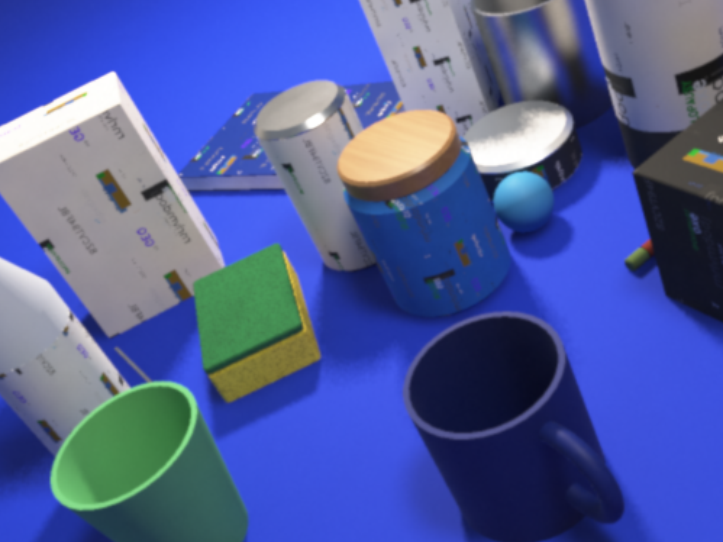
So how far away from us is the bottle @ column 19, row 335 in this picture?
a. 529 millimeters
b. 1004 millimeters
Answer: a.
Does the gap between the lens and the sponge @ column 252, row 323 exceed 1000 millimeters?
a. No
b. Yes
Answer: a.
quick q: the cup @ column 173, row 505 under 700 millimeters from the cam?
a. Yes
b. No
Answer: a.
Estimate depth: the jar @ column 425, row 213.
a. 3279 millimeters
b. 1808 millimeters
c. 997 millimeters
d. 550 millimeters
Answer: d.
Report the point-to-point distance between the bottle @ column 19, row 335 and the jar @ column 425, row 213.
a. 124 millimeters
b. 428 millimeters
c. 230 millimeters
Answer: c.
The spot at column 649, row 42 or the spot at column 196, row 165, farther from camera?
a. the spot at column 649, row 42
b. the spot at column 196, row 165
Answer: b.
